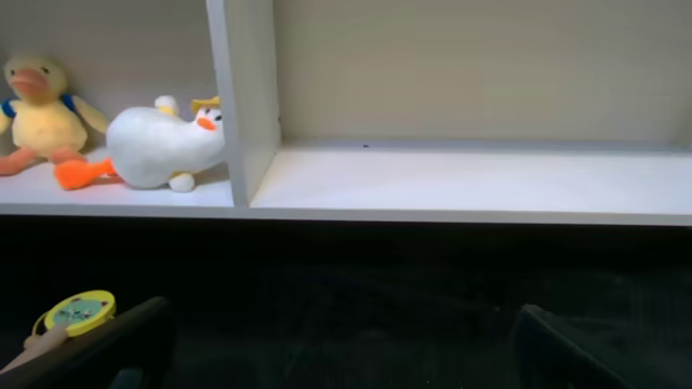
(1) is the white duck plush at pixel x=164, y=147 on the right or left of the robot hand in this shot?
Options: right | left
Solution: left
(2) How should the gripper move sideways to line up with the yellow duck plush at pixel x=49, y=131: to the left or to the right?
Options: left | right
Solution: left
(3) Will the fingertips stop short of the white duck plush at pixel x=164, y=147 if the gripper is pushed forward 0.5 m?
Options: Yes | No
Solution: No
